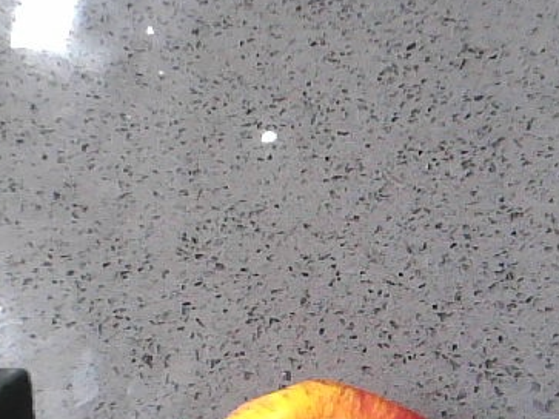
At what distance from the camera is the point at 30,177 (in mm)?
277

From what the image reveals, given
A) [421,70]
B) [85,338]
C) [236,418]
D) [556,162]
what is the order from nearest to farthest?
1. [236,418]
2. [85,338]
3. [556,162]
4. [421,70]

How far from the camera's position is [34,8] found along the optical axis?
1.027 ft

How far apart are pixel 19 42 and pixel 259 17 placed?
0.093 m

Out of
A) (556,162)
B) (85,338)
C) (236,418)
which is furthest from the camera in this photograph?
(556,162)

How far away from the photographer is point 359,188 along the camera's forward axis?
270 mm

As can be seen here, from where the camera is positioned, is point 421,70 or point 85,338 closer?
point 85,338

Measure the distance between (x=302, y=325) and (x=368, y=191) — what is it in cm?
5.5

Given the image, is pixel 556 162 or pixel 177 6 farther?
pixel 177 6

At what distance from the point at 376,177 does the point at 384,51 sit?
57 millimetres

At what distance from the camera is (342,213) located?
0.265 meters

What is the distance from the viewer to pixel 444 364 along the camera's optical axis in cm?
23.9

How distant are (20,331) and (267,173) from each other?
0.098 m

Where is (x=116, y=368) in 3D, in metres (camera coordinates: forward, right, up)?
(0.243, -0.052, -0.051)

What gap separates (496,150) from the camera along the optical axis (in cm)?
27.4

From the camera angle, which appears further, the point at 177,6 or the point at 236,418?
the point at 177,6

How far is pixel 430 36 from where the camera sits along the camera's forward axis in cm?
29.9

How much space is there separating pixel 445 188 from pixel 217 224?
0.267ft

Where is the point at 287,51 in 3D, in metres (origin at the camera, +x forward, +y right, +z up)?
(0.299, 0.003, 0.061)

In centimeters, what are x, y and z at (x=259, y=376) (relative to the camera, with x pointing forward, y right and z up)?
(24.0, -0.6, -5.3)

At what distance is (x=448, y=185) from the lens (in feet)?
0.882

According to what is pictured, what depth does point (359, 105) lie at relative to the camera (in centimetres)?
28.6

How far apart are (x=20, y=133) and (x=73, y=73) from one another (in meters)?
0.031
